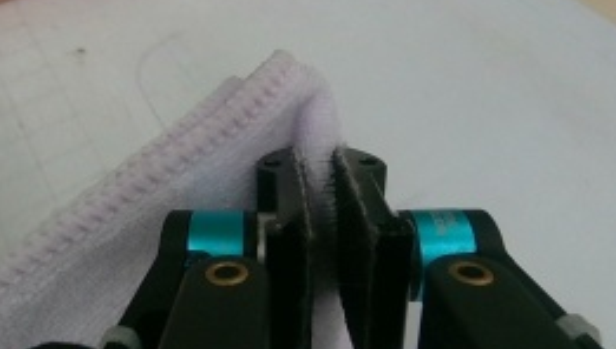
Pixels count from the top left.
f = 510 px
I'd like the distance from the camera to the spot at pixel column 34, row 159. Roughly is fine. Roughly 216 mm from the viewpoint.
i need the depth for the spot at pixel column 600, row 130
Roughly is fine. 244 mm, roughly.
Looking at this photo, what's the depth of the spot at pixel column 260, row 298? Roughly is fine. 64 mm.
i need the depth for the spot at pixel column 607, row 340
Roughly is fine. I'd say 188 mm.
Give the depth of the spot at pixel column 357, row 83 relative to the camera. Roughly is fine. Roughly 252 mm.
